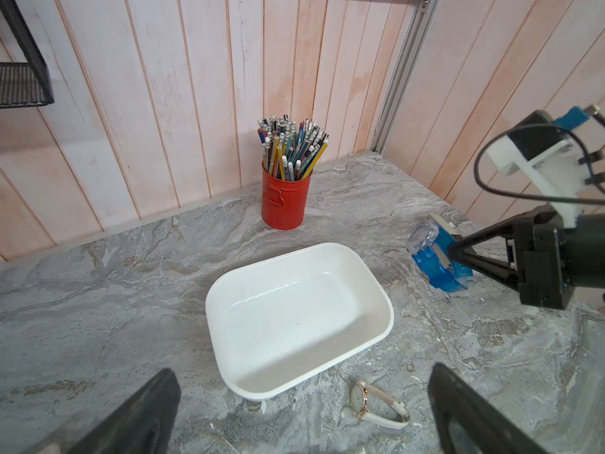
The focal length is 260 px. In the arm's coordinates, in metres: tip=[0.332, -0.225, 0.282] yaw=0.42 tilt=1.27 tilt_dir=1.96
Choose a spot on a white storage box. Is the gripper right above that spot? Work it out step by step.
White storage box: pixel (298, 310)
Where the gripper would land: below the image
Error right in the image ~ 0.022 m
Error up in the image ~ 0.174 m
Image right, in the arm's axes = (cos(yaw), sin(yaw)) = (cos(0.42), sin(0.42)) = (0.913, 0.408)
Image up, in the arm's axes = (-sin(yaw), cos(yaw)) = (-0.408, 0.913)
Move = error right * image right + error up * image up = 0.022 * (0.913, 0.408) + 0.174 * (-0.408, 0.913) = (-0.051, 0.168) m
New position = tip + move = (0.332, -0.225) + (-0.051, 0.168) = (0.281, -0.057) m
Distance to move = sqrt((-0.051)**2 + 0.168**2) = 0.176 m
Lined up (within 0.02 m)? 0.176 >= 0.02, so no
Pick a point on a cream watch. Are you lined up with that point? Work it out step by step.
Cream watch: pixel (358, 393)
Where the gripper would land: below the image
Error right in the image ~ 0.100 m
Error up in the image ~ 0.065 m
Image right, in the arm's axes = (cos(yaw), sin(yaw)) = (cos(0.42), sin(0.42)) = (0.913, 0.408)
Image up, in the arm's axes = (-sin(yaw), cos(yaw)) = (-0.408, 0.913)
Move = error right * image right + error up * image up = 0.100 * (0.913, 0.408) + 0.065 * (-0.408, 0.913) = (0.065, 0.100) m
New position = tip + move = (0.332, -0.225) + (0.065, 0.100) = (0.397, -0.125) m
Distance to move = sqrt(0.065**2 + 0.100**2) = 0.119 m
Lined up (within 0.02 m)? 0.119 >= 0.02, so no
